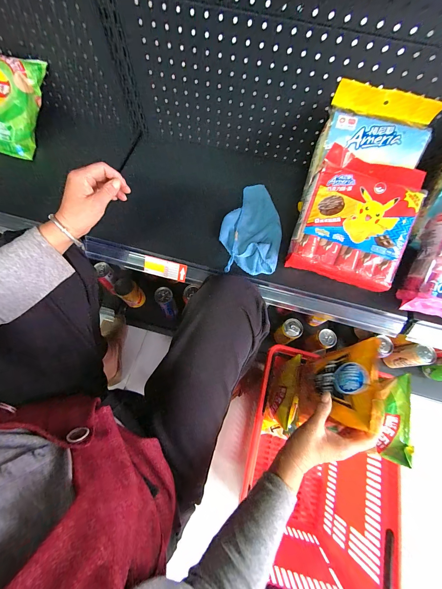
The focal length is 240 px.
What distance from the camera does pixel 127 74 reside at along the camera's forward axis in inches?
20.46

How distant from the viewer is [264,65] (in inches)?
17.39

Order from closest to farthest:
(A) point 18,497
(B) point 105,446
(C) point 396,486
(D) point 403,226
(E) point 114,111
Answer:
1. (A) point 18,497
2. (B) point 105,446
3. (D) point 403,226
4. (C) point 396,486
5. (E) point 114,111

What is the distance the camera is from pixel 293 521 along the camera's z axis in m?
0.66

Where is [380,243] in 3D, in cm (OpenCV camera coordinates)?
(28.7, -9.2, 42.9)

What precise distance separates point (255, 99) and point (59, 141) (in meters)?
0.54

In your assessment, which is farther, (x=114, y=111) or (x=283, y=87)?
(x=114, y=111)

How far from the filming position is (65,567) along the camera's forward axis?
0.557 feet

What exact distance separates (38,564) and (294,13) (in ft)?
2.32

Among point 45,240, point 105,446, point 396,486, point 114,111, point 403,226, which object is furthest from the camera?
point 114,111

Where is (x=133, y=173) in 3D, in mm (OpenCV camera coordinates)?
(-248, -342, 673)

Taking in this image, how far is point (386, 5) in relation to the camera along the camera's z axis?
0.35 metres

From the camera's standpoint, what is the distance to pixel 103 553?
0.19 m

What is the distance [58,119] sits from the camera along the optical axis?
63.2 centimetres

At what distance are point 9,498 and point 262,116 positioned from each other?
0.71m

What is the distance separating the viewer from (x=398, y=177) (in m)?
0.43

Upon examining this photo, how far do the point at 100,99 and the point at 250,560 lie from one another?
92.1 centimetres

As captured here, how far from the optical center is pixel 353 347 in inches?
17.85

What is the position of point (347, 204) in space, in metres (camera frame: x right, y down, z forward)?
(0.226, -0.162, 0.428)

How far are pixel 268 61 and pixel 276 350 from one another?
59.5 centimetres

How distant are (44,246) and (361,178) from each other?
544 mm

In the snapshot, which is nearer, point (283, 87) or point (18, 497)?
point (18, 497)

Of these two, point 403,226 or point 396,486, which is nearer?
point 403,226
